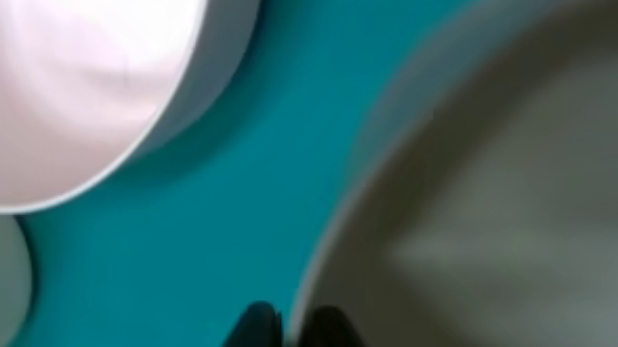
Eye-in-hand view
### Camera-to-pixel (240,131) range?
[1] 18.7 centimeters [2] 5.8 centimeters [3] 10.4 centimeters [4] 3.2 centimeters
[1]

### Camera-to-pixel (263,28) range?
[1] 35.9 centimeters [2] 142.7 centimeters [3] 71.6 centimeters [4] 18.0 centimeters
[4]

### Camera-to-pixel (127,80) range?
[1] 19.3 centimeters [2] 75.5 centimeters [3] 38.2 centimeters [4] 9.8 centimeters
[1]

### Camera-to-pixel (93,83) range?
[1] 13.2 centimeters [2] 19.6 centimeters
[2]

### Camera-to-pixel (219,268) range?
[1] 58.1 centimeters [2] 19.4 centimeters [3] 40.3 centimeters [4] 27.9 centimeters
[2]

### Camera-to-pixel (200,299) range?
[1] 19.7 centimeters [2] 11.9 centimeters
[1]

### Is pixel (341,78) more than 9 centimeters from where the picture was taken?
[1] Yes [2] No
[1]

